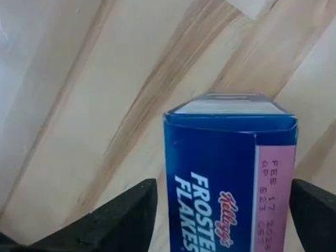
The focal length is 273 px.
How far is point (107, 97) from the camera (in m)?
0.216
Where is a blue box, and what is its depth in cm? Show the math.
Position in the image: (231, 191)
Edges: (167, 192), (290, 192)
Apparent size = 290 - 167 = 123 px
True size ~ 4.2 cm
Distance from the camera = focal length * true size / apparent size = 273 * 4.2 / 123 = 9.3 cm
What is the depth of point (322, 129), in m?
0.204
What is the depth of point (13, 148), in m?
0.237
